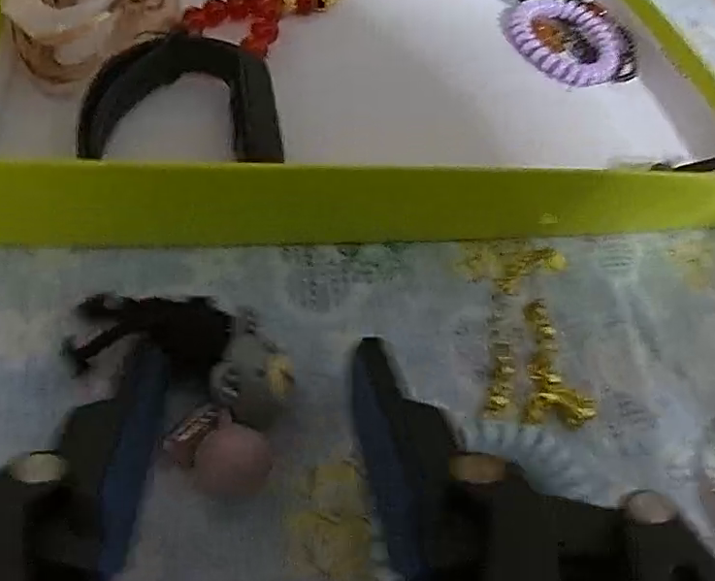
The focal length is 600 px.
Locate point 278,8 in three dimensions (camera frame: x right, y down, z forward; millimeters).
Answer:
(-25, -98, 190)

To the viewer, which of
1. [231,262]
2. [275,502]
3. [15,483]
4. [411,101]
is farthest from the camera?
[411,101]

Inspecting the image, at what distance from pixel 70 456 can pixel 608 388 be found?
0.14 metres

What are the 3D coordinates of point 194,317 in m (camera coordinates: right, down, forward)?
(-0.034, 0.006, 0.124)

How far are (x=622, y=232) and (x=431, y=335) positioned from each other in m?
0.09

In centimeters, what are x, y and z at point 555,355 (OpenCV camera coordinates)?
(5.5, 1.9, 15.9)

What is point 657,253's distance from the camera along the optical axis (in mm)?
194

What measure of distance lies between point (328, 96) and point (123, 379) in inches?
4.85

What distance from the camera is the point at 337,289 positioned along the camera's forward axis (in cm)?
15.1

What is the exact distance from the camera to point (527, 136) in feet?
0.67

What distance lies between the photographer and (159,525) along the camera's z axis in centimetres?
11.0

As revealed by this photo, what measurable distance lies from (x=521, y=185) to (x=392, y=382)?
0.236 ft

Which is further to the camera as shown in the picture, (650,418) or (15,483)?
(650,418)

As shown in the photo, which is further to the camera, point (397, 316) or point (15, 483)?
point (397, 316)

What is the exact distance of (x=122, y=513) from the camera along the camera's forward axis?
0.08 metres

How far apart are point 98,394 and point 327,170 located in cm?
7.0

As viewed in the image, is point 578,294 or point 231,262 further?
point 578,294

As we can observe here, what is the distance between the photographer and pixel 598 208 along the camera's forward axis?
0.17m

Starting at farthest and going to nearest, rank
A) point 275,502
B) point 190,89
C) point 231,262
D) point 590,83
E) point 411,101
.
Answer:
point 590,83
point 411,101
point 190,89
point 231,262
point 275,502

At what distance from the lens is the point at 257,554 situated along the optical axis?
11.3cm

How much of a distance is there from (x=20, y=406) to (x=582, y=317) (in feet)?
0.49

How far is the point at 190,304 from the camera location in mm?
130

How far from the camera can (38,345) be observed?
0.396ft
